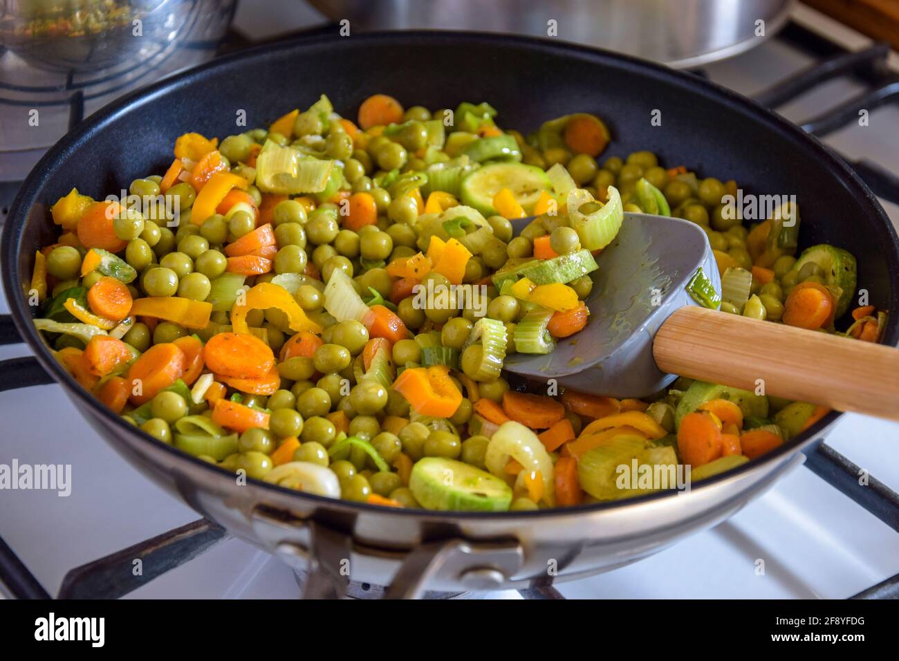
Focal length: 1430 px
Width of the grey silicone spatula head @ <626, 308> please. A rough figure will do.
7 cm, roughly.
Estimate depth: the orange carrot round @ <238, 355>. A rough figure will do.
Depth: 47 cm.
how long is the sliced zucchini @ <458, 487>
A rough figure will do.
around 3 cm
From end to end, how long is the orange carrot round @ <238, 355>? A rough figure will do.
around 2 cm
